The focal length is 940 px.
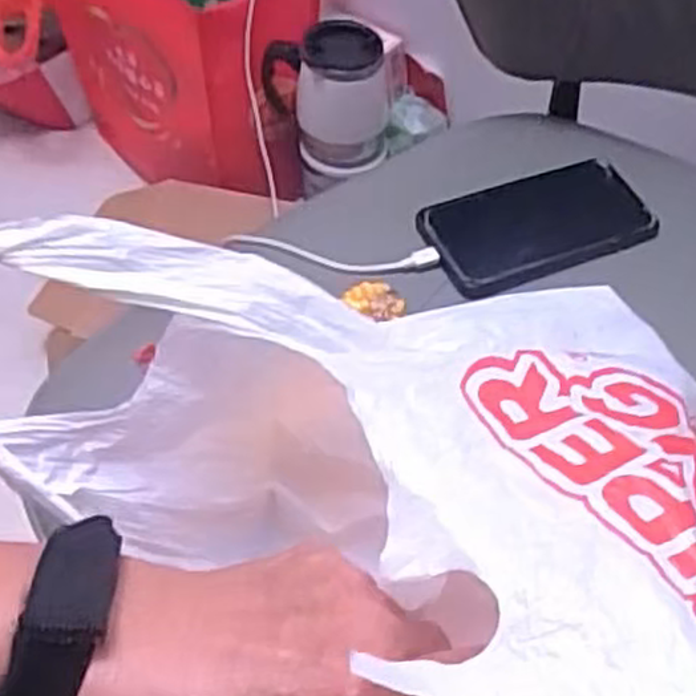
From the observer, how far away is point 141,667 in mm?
257

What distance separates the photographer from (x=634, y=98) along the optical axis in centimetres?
62.2

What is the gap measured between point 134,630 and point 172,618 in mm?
12

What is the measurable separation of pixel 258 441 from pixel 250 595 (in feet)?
0.410

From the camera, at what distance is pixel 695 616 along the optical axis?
248 millimetres

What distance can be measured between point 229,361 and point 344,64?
718 mm

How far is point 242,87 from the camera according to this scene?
1.098m

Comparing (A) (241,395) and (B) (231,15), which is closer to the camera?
(A) (241,395)

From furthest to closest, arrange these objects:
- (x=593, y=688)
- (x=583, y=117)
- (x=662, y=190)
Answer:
(x=583, y=117), (x=662, y=190), (x=593, y=688)

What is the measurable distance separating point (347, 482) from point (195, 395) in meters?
0.071

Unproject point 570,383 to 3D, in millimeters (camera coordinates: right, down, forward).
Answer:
(78, 12, 324)

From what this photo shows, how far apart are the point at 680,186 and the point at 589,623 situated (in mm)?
411

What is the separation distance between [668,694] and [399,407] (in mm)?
116

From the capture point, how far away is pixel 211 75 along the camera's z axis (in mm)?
1094

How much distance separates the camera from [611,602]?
0.815 ft

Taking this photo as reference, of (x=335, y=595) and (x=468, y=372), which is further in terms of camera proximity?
(x=468, y=372)

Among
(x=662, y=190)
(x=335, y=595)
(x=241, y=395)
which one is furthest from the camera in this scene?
(x=662, y=190)

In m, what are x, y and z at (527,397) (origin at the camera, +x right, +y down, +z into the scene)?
(0.061, 0.017, 0.313)

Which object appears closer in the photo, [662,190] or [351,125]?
[662,190]

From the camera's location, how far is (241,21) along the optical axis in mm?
1033

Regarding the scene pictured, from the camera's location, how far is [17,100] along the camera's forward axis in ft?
4.181

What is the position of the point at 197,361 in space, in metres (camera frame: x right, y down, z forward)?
(-0.058, 0.006, 0.375)

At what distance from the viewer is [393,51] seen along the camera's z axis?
43.20 inches
